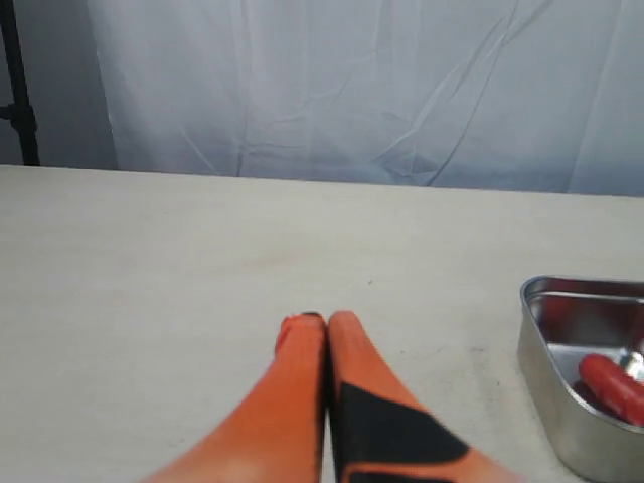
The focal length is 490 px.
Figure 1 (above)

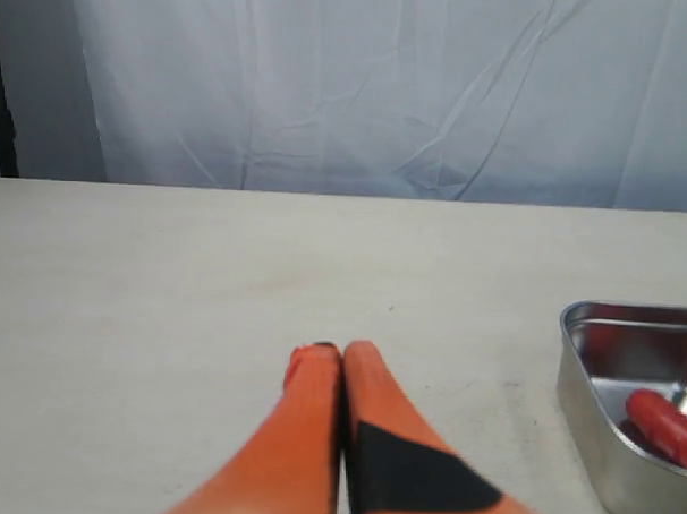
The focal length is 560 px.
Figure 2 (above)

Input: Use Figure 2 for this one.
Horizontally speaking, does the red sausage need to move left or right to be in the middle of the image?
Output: left
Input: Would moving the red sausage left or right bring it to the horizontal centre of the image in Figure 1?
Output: left
